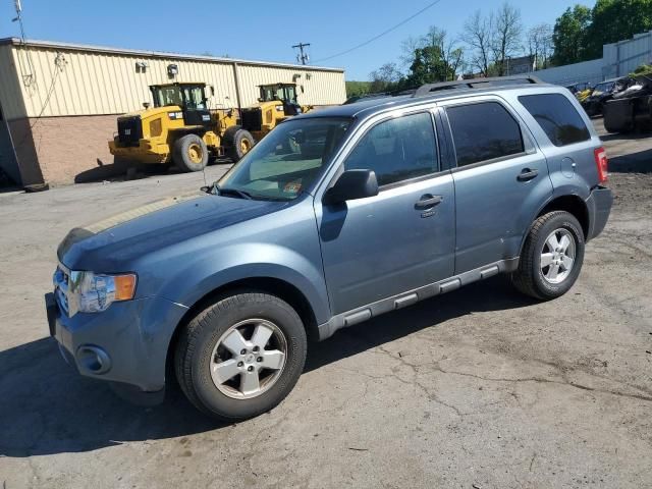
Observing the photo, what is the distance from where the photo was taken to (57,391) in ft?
12.6

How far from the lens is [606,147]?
14.7 metres

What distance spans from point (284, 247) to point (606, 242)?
4644 millimetres

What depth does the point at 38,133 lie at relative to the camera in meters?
19.9

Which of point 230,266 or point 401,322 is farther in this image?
point 401,322

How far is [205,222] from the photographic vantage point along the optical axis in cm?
327

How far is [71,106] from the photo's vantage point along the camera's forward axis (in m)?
20.9

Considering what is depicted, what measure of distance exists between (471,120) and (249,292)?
2246 millimetres

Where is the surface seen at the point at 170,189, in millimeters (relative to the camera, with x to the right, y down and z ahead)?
(-4340, -1523, 14891)

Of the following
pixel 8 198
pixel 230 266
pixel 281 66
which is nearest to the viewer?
pixel 230 266

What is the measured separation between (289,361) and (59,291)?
1545mm

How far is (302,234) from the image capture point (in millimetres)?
3324

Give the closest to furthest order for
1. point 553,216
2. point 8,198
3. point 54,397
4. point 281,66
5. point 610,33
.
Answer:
point 54,397, point 553,216, point 8,198, point 281,66, point 610,33

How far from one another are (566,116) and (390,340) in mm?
2551

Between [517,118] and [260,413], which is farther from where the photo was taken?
[517,118]

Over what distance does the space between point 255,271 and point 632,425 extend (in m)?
2.25

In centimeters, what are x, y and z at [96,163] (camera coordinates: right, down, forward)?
(-947, -334, 2198)

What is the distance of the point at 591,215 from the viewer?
479 centimetres

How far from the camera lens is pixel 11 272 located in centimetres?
727

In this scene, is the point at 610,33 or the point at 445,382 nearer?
the point at 445,382

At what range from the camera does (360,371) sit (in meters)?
3.77

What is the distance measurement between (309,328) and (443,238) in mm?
1197

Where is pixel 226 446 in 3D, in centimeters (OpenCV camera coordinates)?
(-57, 116, 306)
